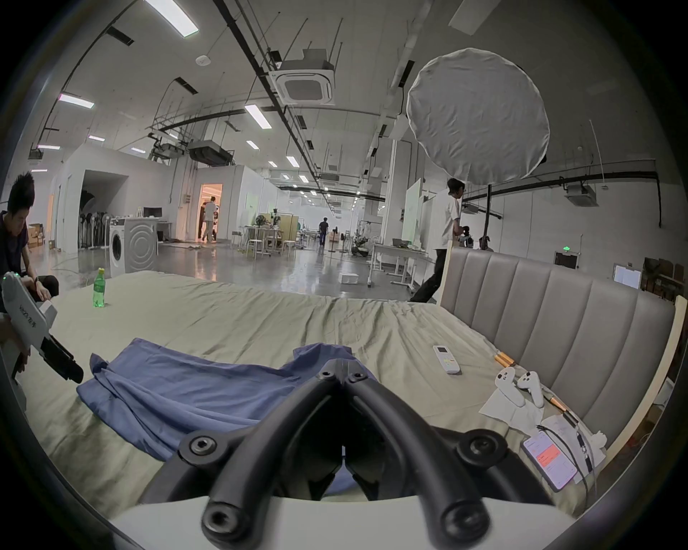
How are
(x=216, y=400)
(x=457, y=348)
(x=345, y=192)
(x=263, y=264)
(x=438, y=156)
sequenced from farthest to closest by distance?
1. (x=345, y=192)
2. (x=263, y=264)
3. (x=438, y=156)
4. (x=457, y=348)
5. (x=216, y=400)

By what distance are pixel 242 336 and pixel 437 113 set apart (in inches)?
55.57

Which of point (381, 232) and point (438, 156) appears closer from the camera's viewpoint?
point (438, 156)

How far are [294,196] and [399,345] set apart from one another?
25.275 ft

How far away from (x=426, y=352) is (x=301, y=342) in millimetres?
391

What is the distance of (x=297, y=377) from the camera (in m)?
0.403

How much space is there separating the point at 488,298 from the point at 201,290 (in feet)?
4.228

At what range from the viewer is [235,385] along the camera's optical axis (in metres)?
0.346

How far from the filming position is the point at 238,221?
6.355 m

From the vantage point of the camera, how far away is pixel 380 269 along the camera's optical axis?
5.419m

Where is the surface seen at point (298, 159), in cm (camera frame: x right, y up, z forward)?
(-182.9, 459.2, 713.7)

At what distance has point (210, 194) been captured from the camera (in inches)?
241.72

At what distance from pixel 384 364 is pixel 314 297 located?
0.568 m

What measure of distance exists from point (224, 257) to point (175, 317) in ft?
15.303

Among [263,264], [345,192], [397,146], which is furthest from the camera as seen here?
[345,192]

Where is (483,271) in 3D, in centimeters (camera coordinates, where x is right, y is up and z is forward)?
(60.3, 1.4, 74.6)

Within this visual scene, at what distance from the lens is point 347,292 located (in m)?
3.009

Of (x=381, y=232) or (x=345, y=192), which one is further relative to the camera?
(x=345, y=192)

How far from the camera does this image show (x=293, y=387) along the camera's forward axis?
1.227 ft

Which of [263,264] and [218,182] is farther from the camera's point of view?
[218,182]

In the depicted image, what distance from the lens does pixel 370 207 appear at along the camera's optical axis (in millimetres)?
7250

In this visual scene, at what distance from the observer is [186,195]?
18.545 ft

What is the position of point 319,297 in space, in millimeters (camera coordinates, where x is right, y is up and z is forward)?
(-126, -113, 1009)
